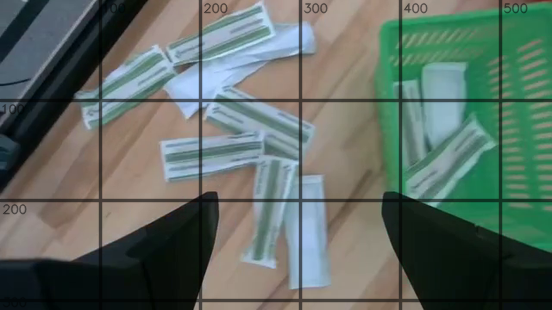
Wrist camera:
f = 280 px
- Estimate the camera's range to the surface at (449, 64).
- 22.1 cm
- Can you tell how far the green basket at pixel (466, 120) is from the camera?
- 21.9 cm
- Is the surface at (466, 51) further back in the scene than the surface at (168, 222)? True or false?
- True
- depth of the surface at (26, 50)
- 22.9 cm
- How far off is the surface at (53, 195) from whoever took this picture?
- 23.0 cm
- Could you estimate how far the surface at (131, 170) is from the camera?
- 22.9 cm
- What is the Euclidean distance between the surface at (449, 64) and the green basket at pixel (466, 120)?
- 4.7 cm
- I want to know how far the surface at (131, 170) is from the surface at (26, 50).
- 13.3 cm
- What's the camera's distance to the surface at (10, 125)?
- 22.0 cm
